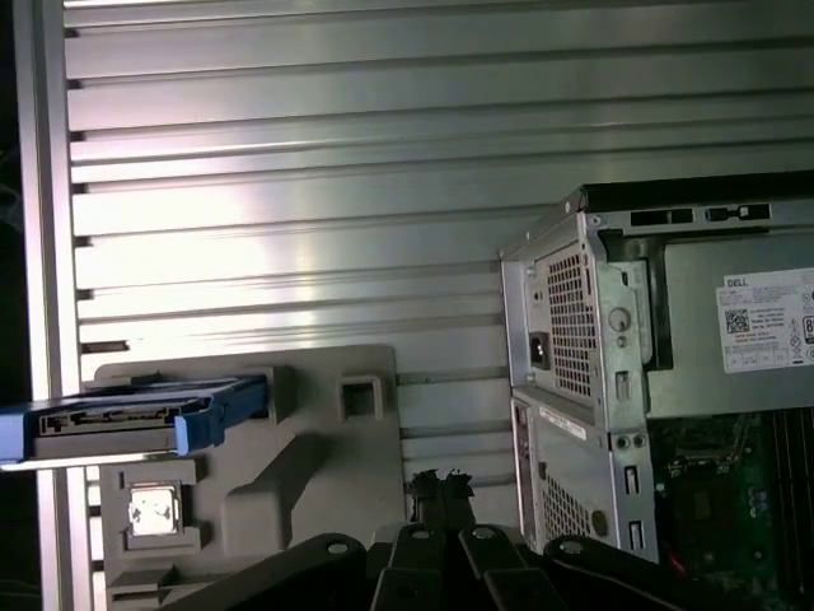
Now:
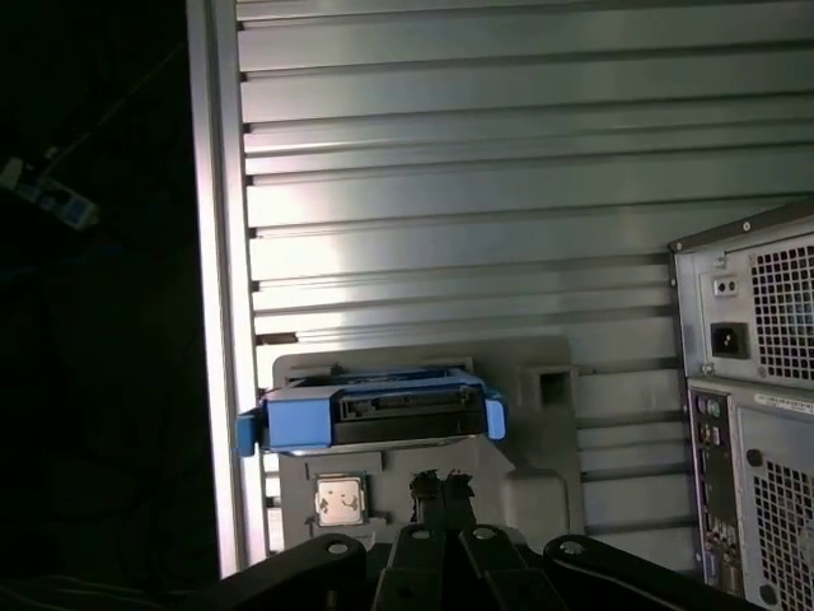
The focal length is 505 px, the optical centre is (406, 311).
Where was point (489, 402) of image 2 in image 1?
[177, 419]
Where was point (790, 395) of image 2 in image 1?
[558, 409]
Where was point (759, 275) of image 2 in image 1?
[551, 285]
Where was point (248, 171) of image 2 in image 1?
[75, 179]
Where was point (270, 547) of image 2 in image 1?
[92, 558]
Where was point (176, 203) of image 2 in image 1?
hidden
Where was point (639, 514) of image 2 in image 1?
hidden
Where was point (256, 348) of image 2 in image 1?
[81, 356]
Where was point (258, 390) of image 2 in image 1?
hidden
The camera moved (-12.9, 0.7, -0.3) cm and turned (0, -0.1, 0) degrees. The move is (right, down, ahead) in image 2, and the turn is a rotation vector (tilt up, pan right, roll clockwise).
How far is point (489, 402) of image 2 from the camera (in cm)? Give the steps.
Match in image 1: (177, 419)
Lens distortion: small
Corrected for the turn = (177, 419) rotated by (0, 0.1, 0) degrees = (178, 419)
Shift in x = 178 − 489 = -311 px
Pixels from centre = 178 − 406 = -228 px
Depth = (focal length × move right − pixels from centre × move ahead) / shift = (505 × (-12.9) − (-228) × (-0.3)) / (-311) = (-6514.5 − 68.4) / (-311) = -6582.9 / (-311) = 21.2 cm
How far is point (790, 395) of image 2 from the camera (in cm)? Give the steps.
Match in image 1: (558, 409)
Lens distortion: small
Corrected for the turn = (558, 409) rotated by (0, 0.1, 0) degrees = (559, 409)
Shift in x = 559 − 790 = -231 px
Pixels from centre = 559 − 406 = 153 px
Depth = (focal length × move right − pixels from centre × move ahead) / shift = (505 × (-12.9) − 153 × (-0.3)) / (-231) = (-6514.5 − (-45.9)) / (-231) = -6468.6 / (-231) = 28.0 cm
